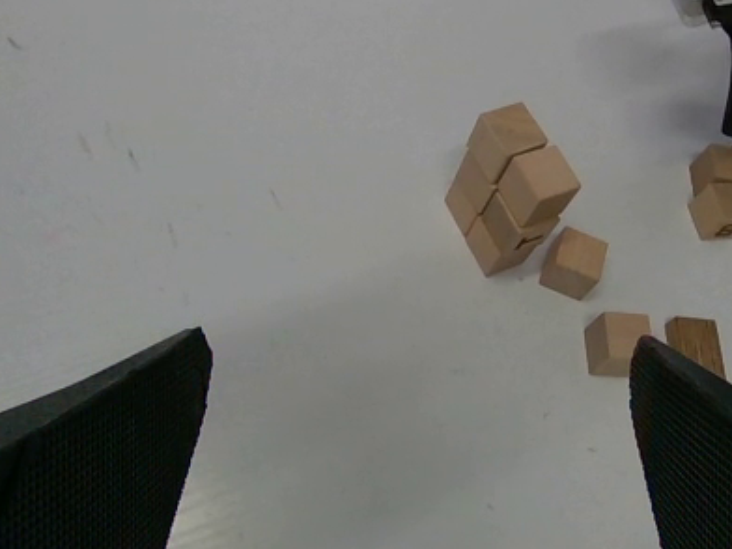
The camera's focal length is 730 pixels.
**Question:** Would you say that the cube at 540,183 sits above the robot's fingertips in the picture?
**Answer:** Yes.

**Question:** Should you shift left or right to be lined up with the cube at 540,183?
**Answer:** I'm going with right.

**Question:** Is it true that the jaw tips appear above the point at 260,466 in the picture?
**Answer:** Yes.

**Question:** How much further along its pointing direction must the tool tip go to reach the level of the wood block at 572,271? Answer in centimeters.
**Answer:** The wood block at 572,271: 19.8 cm.

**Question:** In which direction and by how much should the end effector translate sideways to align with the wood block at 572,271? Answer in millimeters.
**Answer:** About 82 mm right, I think.

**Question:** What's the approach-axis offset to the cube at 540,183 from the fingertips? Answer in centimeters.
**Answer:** About 20.2 cm, forward only.

